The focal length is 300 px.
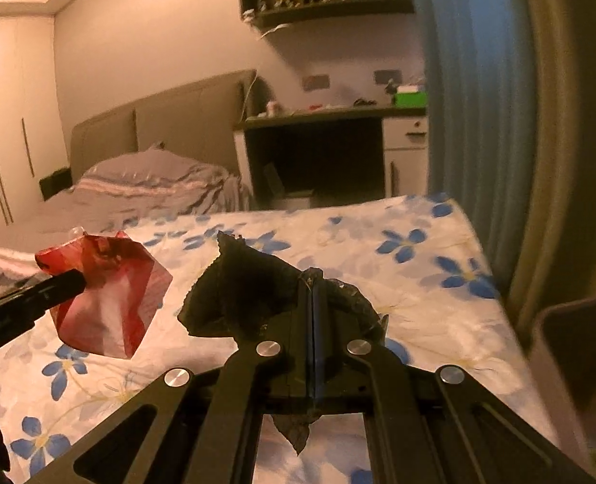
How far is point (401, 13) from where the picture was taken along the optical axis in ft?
4.444

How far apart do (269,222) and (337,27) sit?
1608 mm

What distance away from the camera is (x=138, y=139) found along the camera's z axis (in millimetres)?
1846

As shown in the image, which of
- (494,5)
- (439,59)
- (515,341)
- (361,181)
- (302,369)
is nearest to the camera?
(302,369)

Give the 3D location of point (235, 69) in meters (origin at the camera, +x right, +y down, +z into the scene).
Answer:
(-0.437, -1.153, 1.731)

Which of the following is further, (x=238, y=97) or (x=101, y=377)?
(x=238, y=97)

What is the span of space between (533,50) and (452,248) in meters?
0.373

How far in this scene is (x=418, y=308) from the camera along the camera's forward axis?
325 millimetres

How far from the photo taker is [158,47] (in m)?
1.701

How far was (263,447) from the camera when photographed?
7.92 inches

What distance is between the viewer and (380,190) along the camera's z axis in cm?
147.9

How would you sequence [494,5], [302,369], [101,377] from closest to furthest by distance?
1. [302,369]
2. [101,377]
3. [494,5]

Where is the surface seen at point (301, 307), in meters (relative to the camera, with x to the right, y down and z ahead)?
(0.001, 0.024, 0.108)

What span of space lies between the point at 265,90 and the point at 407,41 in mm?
995

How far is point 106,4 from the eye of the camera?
60.85 inches

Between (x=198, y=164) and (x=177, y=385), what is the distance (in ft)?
5.744

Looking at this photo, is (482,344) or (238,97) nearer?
(482,344)

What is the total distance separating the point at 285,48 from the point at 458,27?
134.6 centimetres

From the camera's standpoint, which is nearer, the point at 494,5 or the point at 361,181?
the point at 494,5

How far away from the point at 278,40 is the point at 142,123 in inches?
43.76

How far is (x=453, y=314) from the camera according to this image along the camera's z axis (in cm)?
30.2

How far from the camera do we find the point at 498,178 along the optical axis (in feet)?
1.695

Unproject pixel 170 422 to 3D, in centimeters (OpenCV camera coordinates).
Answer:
(-3.0, 4.3, 5.6)
